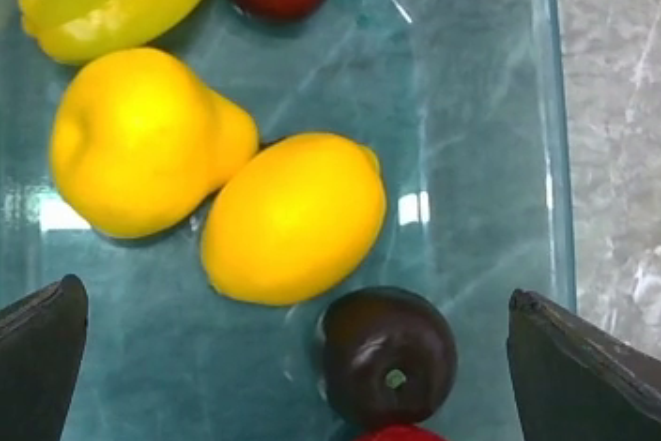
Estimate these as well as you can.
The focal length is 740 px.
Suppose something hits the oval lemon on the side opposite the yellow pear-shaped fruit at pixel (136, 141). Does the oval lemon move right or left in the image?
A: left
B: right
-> A
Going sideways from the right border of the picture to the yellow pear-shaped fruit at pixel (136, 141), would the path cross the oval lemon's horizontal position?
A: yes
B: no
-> A
